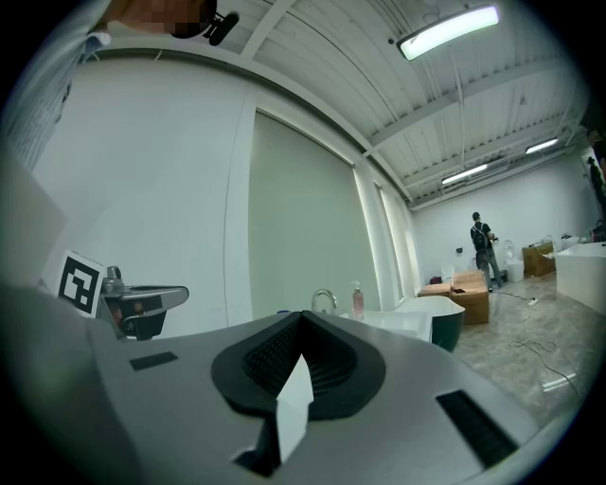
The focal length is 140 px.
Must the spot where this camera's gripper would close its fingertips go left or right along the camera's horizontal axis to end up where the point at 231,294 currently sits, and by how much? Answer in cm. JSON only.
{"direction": "left", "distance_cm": 25.4}

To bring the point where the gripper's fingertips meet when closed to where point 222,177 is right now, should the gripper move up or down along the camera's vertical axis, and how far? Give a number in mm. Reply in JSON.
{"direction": "up", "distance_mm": 332}

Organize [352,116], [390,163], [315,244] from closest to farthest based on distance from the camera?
[315,244] < [352,116] < [390,163]

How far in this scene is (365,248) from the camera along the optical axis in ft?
5.279

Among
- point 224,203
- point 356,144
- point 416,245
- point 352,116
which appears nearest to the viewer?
point 224,203

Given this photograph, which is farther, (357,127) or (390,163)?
(390,163)

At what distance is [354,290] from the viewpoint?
0.842m

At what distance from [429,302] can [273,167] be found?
2.379 metres

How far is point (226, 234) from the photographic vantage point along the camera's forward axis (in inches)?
20.12

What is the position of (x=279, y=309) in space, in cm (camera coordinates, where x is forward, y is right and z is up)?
(75.9, -13.5, -38.3)

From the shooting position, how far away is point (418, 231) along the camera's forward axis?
3600 millimetres

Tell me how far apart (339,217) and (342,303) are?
2.663ft

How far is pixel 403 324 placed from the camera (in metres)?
0.638

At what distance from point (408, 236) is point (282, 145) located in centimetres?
306.6

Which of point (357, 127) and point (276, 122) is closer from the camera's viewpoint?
point (276, 122)

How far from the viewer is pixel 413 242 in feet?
9.744

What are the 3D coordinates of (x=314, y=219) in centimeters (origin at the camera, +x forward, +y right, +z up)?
(115.2, 9.0, 18.1)

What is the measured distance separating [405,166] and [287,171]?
2.890m

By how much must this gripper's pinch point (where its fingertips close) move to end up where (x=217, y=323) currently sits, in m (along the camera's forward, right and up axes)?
(0.305, -0.291, -0.230)

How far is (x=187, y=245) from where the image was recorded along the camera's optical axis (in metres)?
0.414

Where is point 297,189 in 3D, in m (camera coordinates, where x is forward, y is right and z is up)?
(1.114, -0.048, 0.416)

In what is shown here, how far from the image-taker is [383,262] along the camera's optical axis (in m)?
1.595

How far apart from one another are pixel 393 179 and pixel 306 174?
2.463m

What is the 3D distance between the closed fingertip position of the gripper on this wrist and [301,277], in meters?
0.834

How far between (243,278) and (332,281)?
0.768 metres

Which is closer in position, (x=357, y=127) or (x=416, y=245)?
(x=357, y=127)

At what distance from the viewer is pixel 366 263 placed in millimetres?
1535
